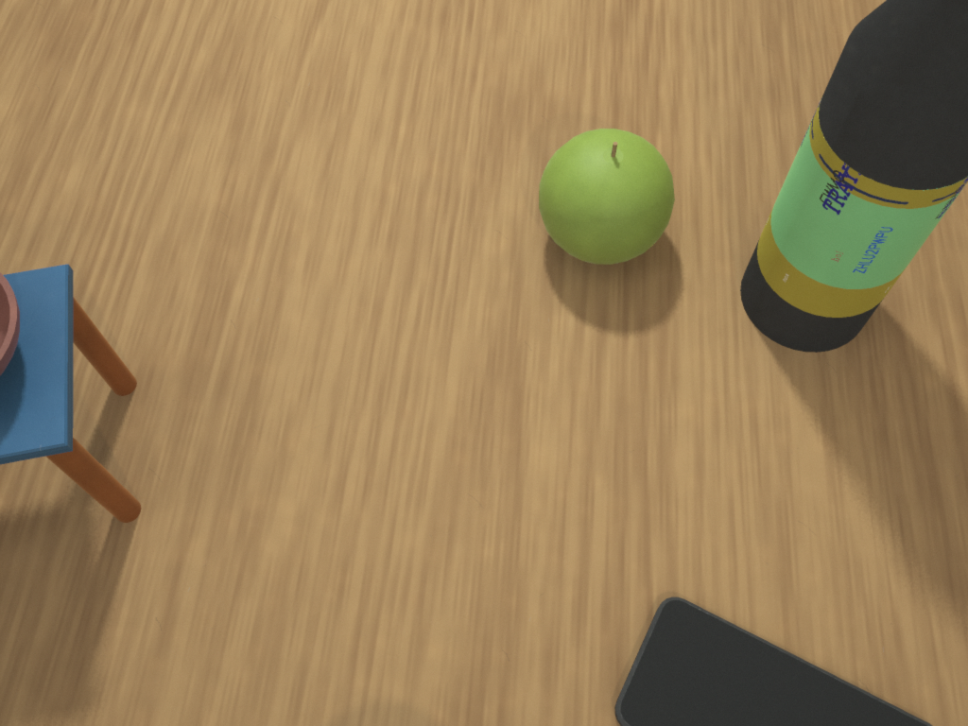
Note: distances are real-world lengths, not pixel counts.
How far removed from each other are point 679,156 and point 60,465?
41.6cm

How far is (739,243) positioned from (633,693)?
28.3cm

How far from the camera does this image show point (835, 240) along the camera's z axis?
44.8 centimetres

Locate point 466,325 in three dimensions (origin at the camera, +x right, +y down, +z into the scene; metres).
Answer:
(-0.010, -0.022, 0.547)

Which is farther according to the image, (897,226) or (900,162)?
(897,226)

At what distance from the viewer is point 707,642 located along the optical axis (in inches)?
17.78

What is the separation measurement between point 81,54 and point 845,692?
0.633 metres

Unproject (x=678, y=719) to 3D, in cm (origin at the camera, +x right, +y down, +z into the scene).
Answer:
(9.2, 17.0, 43.5)

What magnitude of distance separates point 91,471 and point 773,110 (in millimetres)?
483

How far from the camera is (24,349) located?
41.7 centimetres

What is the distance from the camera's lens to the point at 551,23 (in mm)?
665

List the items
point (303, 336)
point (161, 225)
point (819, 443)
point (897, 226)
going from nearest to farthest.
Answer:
1. point (897, 226)
2. point (819, 443)
3. point (303, 336)
4. point (161, 225)

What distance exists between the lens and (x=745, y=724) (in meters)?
0.434

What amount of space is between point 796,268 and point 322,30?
1.263 ft

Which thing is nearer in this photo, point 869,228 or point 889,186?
point 889,186

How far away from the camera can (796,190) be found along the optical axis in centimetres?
45.5

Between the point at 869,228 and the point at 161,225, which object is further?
the point at 161,225

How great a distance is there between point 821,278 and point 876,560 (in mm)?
150

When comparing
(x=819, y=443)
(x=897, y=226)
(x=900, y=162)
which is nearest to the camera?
(x=900, y=162)

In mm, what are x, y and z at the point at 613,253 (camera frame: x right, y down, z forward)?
(75, -63, 527)

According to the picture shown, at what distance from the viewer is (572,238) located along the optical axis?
525 millimetres

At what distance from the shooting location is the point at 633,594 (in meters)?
0.471

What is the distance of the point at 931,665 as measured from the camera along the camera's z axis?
1.489ft
